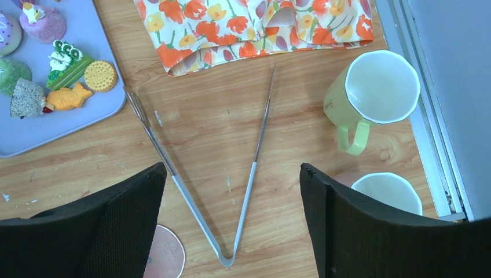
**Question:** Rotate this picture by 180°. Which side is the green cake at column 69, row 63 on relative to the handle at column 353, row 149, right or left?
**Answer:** right

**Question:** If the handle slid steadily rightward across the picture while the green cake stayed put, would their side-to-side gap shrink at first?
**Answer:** no

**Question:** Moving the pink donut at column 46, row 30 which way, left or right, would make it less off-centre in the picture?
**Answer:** right

